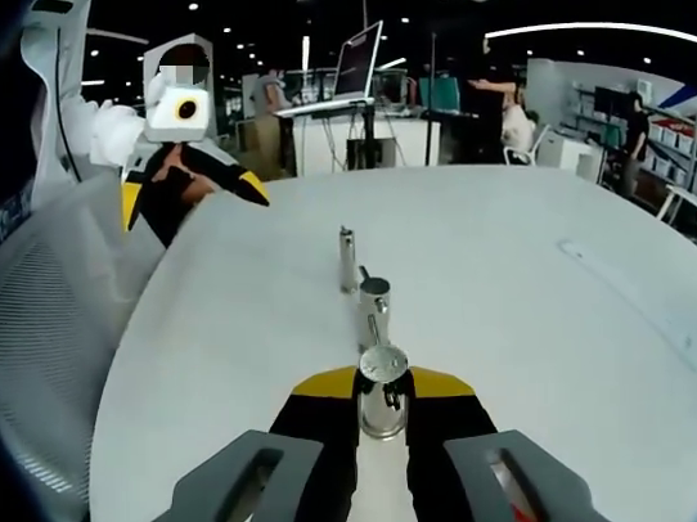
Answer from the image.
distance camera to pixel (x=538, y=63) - 326.1 centimeters
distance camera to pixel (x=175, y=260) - 33.2 centimeters
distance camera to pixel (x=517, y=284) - 25.5 centimeters
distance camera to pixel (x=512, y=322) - 21.3 centimeters
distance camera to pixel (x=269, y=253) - 33.4 centimeters
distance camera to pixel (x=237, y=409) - 16.1 centimeters
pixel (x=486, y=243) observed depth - 32.9 centimeters
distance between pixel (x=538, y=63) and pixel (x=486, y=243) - 592.2 centimeters
